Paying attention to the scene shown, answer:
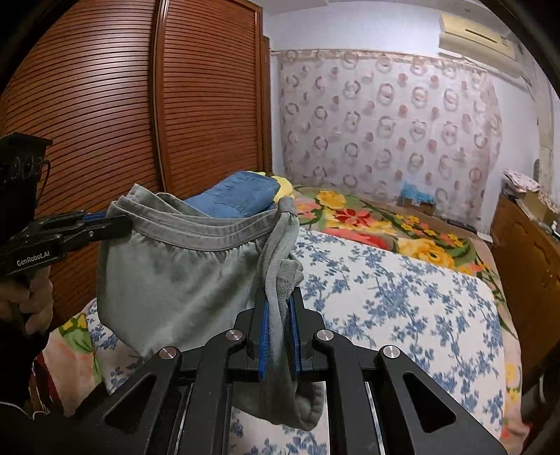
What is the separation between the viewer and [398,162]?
1.674 m

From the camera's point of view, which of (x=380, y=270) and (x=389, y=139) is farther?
(x=389, y=139)

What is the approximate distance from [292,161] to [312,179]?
11.56 inches

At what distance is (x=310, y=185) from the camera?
7.487ft

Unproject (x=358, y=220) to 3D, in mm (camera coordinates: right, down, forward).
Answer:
(446, -123, 1167)

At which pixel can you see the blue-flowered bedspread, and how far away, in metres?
[402, 308], 0.299 metres

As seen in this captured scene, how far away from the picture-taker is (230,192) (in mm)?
494

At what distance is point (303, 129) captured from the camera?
6.636 feet

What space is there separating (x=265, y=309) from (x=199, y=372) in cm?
5.0

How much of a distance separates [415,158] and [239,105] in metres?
1.512

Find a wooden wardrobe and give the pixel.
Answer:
(105, 105)

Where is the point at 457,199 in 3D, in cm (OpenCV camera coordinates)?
(159.2, -38.4, 146.2)

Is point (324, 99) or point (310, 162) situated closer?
point (324, 99)

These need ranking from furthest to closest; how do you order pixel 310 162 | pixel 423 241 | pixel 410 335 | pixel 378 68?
pixel 310 162 > pixel 378 68 > pixel 423 241 > pixel 410 335

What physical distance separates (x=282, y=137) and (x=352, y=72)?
1.023m

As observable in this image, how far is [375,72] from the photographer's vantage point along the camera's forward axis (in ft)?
4.517

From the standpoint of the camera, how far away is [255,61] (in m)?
0.987

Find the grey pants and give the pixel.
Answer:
(168,276)

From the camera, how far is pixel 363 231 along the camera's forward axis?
42.08 inches

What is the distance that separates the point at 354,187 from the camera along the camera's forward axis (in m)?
2.014
